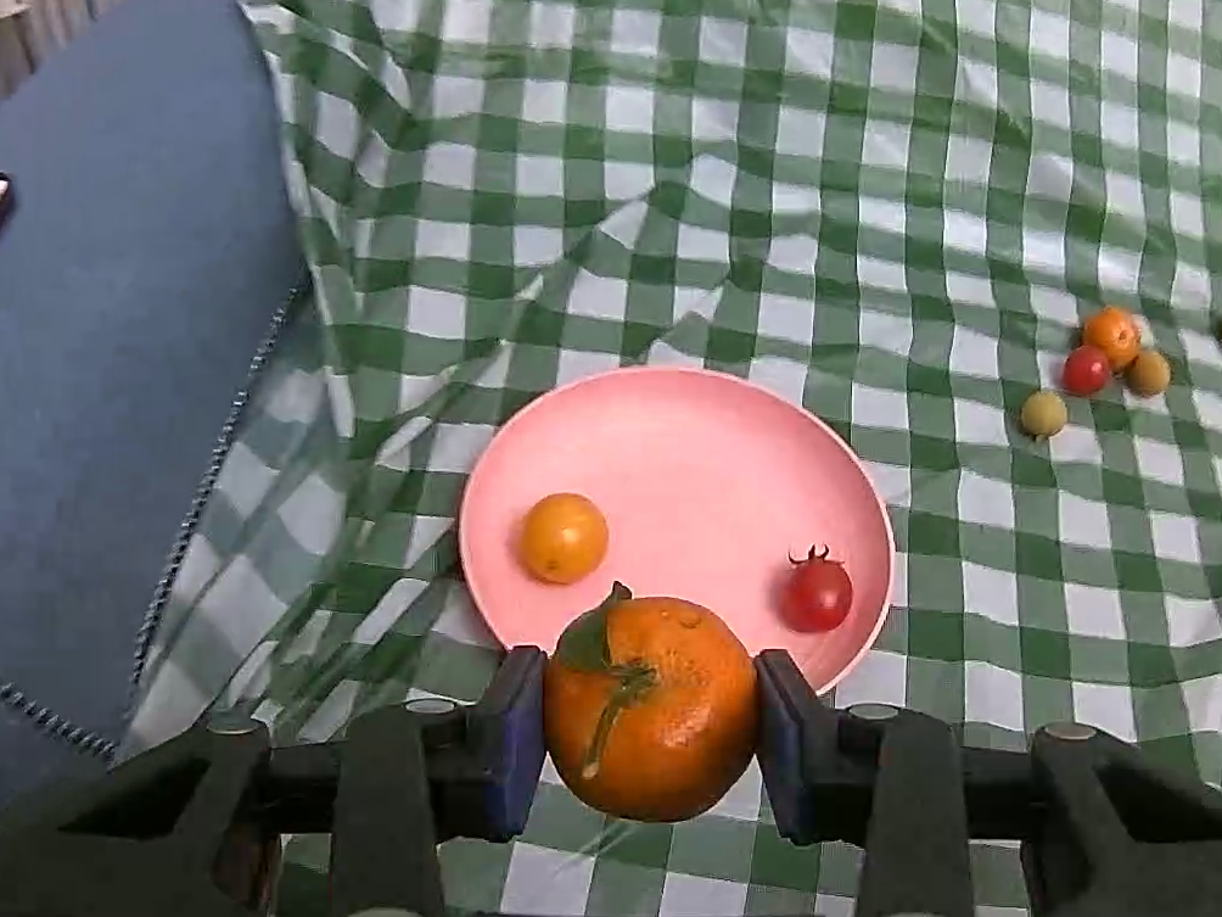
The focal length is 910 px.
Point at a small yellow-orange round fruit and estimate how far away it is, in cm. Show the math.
Position in the image: (562, 536)
Opposite edges: (562, 493), (562, 586)
Size in the image = 586 - 493 = 93 px
Real size: about 4.0 cm
Depth = focal length * real size / size in the image = 910 * 4.0 / 93 = 39.1 cm
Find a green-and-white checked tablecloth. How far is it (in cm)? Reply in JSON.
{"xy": [924, 37], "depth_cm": 57.8}
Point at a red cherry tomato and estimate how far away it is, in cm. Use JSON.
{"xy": [1086, 368], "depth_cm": 51.2}
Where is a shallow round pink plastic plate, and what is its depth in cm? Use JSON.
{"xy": [680, 477], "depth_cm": 44.8}
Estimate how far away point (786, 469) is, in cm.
45.3
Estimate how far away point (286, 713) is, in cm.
33.7
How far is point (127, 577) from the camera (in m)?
0.31
